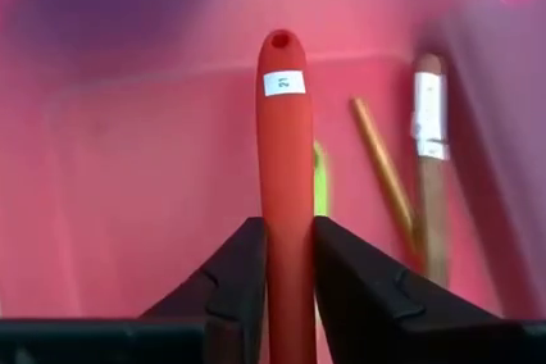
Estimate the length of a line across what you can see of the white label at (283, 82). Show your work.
Actual size ≈ 1.0 cm
Edges: (262, 85), (303, 80)
Size in the image = √((303 − 262)² + (85 − 80)²) = 41 px
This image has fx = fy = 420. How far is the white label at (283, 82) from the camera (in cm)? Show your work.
Distance = focal length × actual size ÷ size in the image = 420 × 1.0 ÷ 41 = 10.2 cm
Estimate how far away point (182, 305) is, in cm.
6.3
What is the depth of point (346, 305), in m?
0.08
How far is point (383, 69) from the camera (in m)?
0.18
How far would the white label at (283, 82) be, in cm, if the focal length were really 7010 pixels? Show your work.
Distance = focal length × actual size ÷ size in the image = 7010 × 1.0 ÷ 41 = 171.0 cm
